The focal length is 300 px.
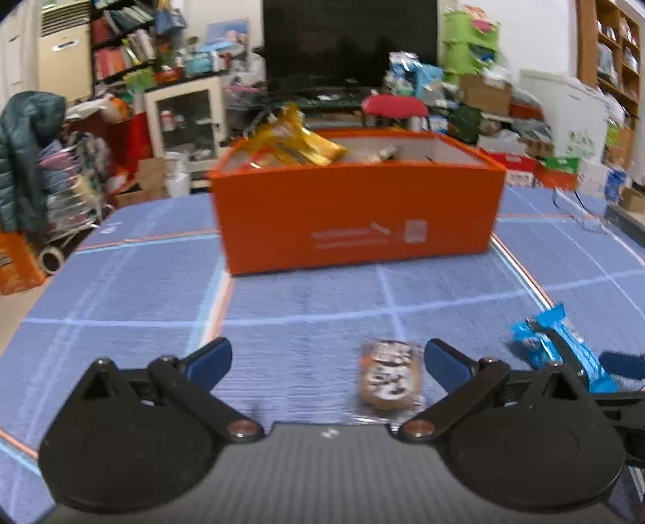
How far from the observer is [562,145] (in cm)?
134.8

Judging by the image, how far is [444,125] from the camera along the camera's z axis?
1.359 m

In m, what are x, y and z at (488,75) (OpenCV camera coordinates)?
(0.876, -1.093, 1.275)

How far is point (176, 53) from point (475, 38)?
6.091 ft

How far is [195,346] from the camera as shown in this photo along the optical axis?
0.216 metres

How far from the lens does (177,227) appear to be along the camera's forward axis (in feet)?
1.265

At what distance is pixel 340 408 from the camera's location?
0.176m

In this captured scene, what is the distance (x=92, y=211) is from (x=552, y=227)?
5.128ft

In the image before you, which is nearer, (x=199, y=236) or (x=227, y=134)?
(x=199, y=236)

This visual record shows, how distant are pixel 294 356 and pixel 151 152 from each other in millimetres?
1804

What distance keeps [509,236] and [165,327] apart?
41.0cm

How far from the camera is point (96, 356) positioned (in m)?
0.197

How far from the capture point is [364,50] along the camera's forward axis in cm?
136.5

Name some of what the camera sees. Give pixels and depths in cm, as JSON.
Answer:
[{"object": "orange box", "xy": [355, 210], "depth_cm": 26.0}, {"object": "red chair", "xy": [393, 107], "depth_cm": 117.3}]

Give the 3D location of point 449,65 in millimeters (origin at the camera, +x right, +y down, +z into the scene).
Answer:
(747, -1302, 1508)

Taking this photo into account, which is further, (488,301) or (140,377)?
(488,301)

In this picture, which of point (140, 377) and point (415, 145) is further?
point (415, 145)

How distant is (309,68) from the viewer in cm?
144.0
